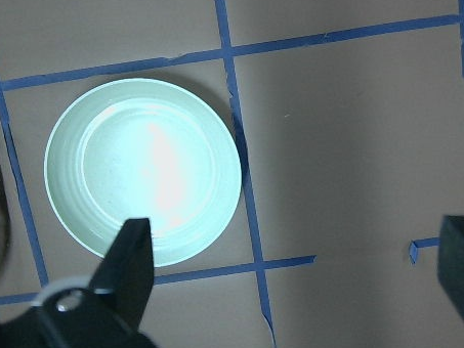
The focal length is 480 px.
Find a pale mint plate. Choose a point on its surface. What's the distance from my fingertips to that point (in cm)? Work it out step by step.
Where the fingertips would meet: at (294, 229), depth ~ 15.9 cm
Pale mint plate: at (139, 148), depth ~ 49.4 cm
Ahead = object depth - fingertip depth = 49.4 - 15.9 = 33.5 cm
Right of the fingertips ~ -13.5 cm
Down from the fingertips ~ -0.2 cm
Straight-line distance = sqrt(ahead**2 + right**2 + down**2) = sqrt(33.5**2 + (-13.5)**2 + (-0.2)**2) = 36.1 cm
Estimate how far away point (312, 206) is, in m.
0.51
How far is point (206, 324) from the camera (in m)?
0.54
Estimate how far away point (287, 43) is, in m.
0.48
